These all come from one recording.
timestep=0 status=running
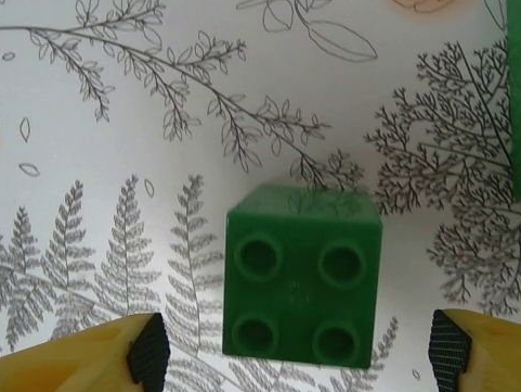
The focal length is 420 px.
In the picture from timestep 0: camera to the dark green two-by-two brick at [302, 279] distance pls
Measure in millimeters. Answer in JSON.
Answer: {"answer_mm": 84}
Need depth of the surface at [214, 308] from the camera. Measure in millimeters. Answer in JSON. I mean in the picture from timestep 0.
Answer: {"answer_mm": 133}
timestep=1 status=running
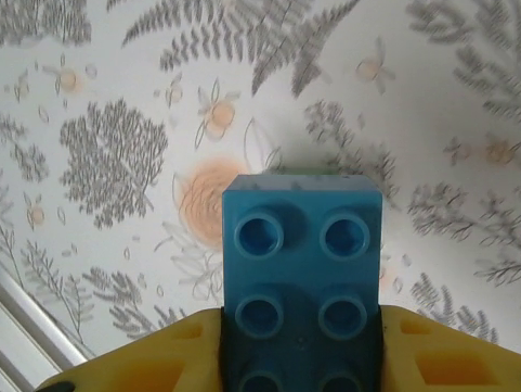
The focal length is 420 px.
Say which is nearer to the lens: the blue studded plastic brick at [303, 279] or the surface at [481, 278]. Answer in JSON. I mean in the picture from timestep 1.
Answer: {"answer": "blue studded plastic brick at [303, 279]"}
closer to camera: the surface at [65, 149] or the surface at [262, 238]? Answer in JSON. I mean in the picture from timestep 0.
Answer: {"answer": "surface at [262, 238]"}
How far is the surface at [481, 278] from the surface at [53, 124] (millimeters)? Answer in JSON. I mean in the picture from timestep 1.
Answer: {"answer_mm": 214}
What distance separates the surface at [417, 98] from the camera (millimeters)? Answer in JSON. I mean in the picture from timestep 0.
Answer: {"answer_mm": 112}
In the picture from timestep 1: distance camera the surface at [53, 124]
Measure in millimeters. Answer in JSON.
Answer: {"answer_mm": 217}
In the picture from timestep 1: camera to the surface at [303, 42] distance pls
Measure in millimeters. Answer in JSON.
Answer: {"answer_mm": 178}
